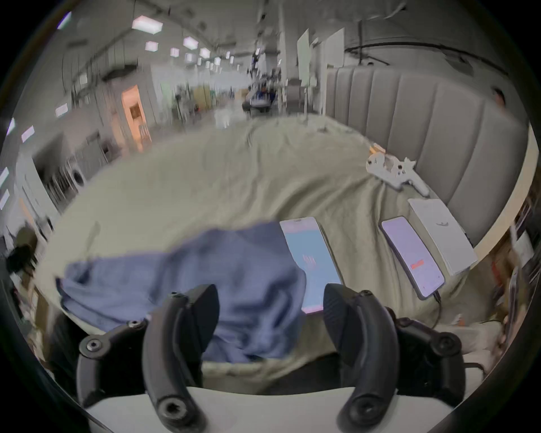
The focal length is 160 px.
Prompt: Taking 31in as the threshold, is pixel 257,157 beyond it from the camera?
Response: No.

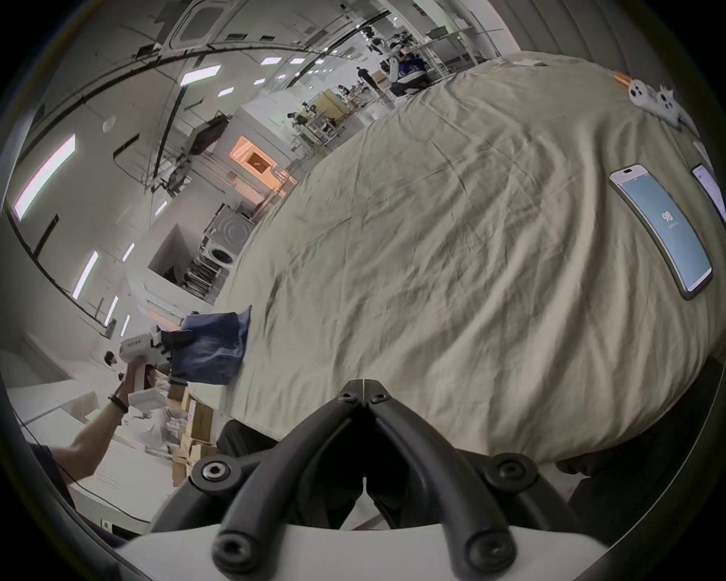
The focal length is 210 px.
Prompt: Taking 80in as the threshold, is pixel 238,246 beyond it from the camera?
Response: Yes.

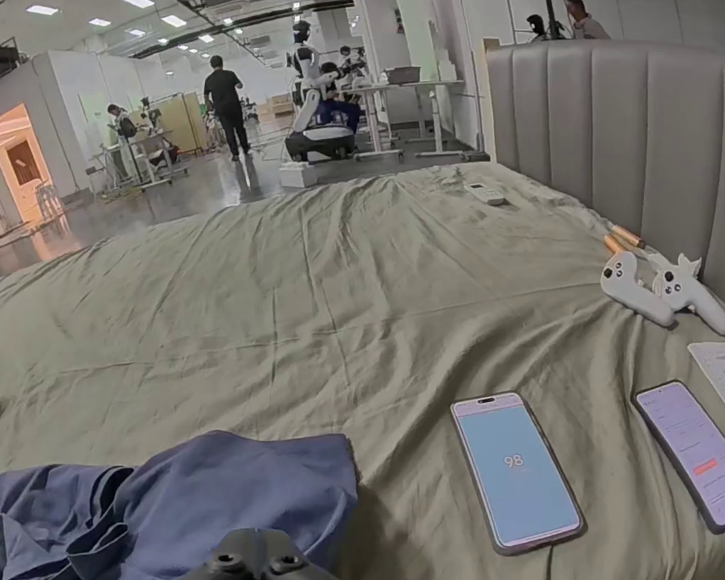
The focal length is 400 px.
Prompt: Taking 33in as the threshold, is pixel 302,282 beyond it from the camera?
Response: No.

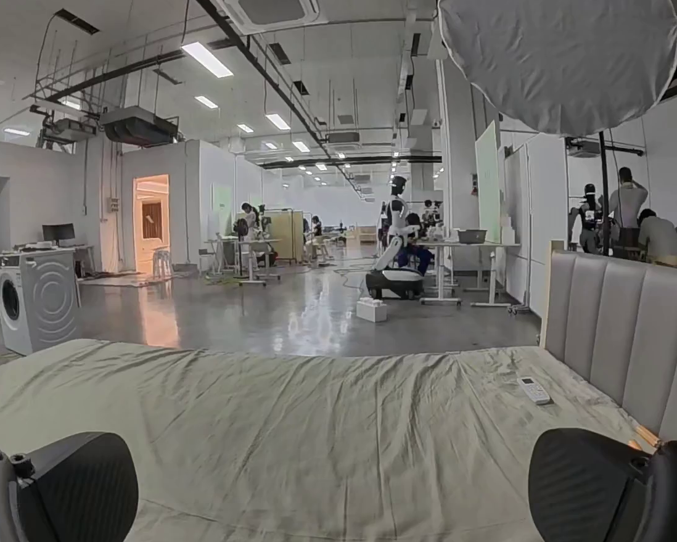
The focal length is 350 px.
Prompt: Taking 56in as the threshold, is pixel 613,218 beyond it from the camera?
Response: Yes.

